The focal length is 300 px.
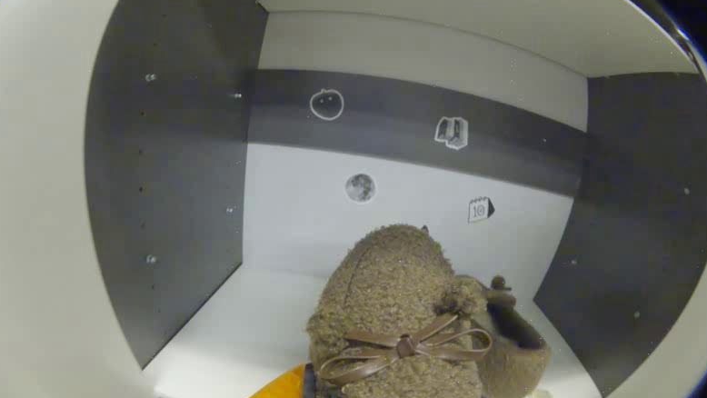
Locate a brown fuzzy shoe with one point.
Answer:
(400, 318)

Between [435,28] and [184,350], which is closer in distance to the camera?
[184,350]

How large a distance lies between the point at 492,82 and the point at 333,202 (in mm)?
302

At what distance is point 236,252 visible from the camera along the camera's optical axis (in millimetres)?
394

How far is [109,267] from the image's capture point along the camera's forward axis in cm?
14.5

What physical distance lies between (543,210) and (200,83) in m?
0.494

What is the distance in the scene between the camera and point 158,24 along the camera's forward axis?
0.146m

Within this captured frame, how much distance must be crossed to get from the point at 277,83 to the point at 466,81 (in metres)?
0.257

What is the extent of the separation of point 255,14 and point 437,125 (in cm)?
29.6

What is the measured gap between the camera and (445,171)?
38.1cm

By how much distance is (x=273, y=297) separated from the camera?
13.92 inches

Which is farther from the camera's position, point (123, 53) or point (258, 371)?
point (258, 371)

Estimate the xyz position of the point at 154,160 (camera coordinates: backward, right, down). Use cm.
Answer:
(-19.2, -15.7, -3.9)

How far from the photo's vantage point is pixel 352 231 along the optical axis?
0.406 meters

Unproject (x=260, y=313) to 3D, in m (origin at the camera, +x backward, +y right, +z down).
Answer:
(-0.315, -0.111, 0.158)

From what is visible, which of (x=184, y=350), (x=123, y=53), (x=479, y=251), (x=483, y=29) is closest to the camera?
(x=123, y=53)

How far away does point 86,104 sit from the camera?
0.107 metres

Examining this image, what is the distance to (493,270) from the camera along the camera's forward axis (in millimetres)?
415
